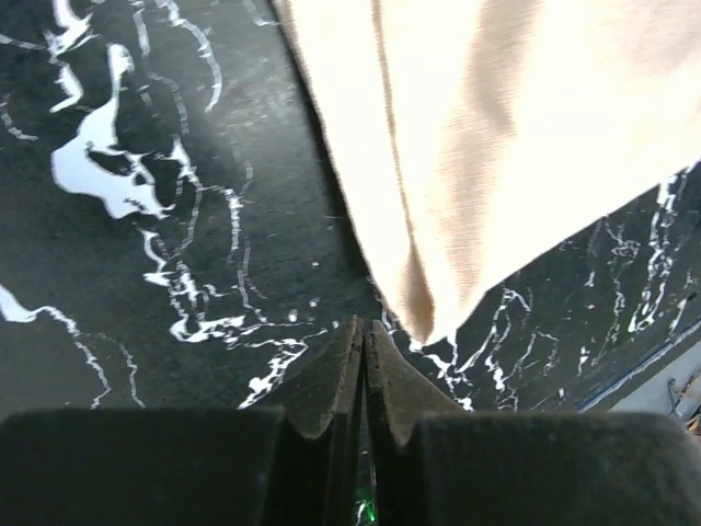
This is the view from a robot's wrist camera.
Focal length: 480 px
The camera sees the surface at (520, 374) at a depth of 38 centimetres.
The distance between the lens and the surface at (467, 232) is 23 centimetres.
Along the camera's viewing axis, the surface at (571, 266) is 33 centimetres out.
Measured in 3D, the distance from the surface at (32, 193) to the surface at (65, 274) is 3 centimetres.
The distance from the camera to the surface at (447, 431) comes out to 3 centimetres.
